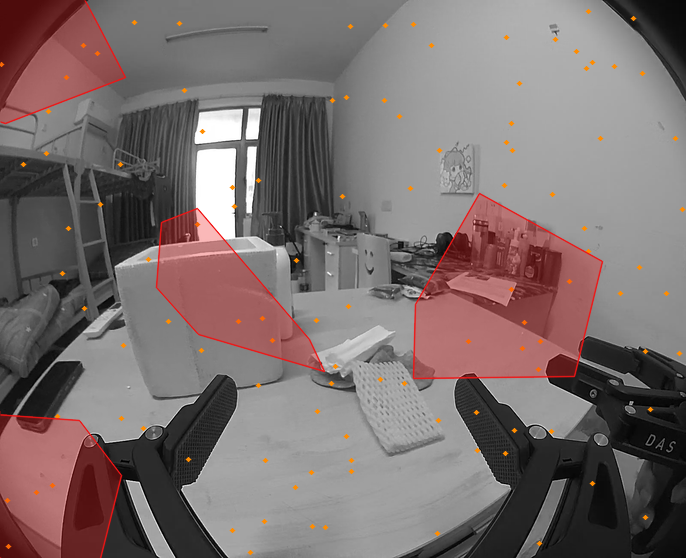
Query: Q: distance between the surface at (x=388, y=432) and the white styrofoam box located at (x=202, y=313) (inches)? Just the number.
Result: 8.3
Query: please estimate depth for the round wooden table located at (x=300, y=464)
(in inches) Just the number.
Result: 7.5
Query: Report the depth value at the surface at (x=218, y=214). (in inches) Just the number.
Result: 130.1
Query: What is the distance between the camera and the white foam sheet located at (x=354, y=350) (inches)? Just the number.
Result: 11.9
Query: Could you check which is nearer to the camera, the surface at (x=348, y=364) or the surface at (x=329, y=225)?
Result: surface at (x=348, y=364)
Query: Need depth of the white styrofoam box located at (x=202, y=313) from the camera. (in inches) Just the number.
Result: 9.4
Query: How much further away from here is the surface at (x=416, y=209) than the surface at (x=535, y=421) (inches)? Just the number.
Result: 60.8
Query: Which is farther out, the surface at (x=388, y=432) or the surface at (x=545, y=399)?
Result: surface at (x=545, y=399)
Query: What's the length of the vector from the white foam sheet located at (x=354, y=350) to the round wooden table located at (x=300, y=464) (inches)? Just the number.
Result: 5.8
